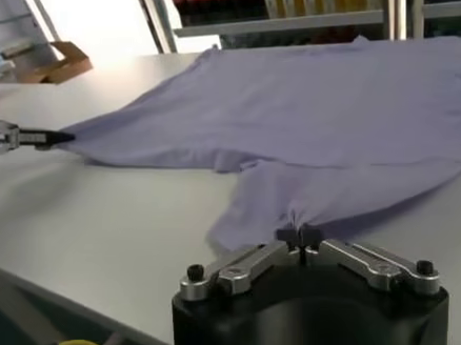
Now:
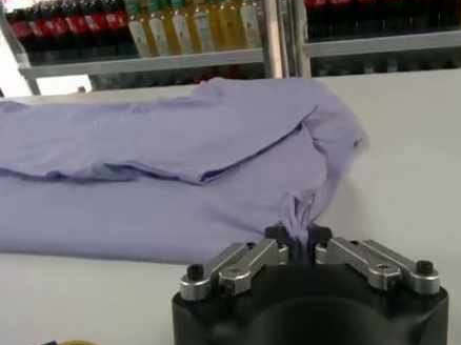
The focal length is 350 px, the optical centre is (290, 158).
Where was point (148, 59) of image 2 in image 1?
[276, 20]
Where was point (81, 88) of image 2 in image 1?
[215, 47]
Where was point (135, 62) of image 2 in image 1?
[264, 23]
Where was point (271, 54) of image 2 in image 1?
[389, 15]
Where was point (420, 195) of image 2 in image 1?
out of view
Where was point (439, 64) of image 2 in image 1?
out of view
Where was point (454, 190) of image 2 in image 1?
out of view
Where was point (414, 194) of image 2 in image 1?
out of view
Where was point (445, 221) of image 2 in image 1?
out of view
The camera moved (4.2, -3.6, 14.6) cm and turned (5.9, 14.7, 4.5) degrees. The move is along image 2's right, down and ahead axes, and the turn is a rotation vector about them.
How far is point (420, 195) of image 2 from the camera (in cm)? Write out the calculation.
Same point in image 1: out of view, so can't triangulate
Estimated depth ≈ 26.7 cm
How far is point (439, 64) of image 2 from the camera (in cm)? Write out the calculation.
Same point in image 1: out of view, so can't triangulate
Estimated depth ≈ 114.4 cm
